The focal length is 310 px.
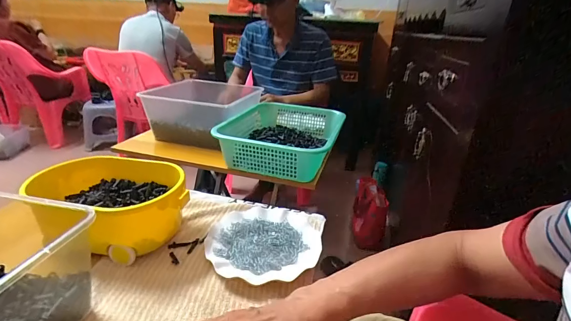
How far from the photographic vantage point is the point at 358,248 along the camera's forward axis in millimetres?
1369

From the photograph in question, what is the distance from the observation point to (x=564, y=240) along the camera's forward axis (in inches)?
10.81

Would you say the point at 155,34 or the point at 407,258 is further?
the point at 155,34

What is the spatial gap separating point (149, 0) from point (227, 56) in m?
0.618

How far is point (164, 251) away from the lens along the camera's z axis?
1.637 ft

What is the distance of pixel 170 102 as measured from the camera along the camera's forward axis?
0.866 metres

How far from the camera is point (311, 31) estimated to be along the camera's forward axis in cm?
148.1

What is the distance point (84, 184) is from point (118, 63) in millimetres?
1222

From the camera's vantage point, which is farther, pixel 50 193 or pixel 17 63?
pixel 17 63

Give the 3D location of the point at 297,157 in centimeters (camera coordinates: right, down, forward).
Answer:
(2.7, -0.7, 71.3)

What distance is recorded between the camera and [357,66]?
1883 mm

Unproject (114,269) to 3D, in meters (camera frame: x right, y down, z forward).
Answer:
(-0.251, 0.160, 0.457)

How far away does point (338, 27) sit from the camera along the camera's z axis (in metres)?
1.756

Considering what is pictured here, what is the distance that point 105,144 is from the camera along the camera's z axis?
209.4cm

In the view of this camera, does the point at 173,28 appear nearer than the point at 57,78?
Yes

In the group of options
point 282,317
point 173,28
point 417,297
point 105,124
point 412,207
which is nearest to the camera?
point 282,317

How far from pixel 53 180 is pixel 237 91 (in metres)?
0.711

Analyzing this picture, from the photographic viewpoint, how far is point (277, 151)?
722 mm

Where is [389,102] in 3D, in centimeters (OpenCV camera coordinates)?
(52.5, -29.4, 157.5)

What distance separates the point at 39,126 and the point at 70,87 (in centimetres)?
35.7

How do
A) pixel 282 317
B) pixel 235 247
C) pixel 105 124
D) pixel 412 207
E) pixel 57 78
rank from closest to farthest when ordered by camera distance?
pixel 282 317, pixel 235 247, pixel 412 207, pixel 57 78, pixel 105 124

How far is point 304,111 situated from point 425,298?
0.757 meters

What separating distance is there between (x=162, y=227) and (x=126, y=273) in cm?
7.9
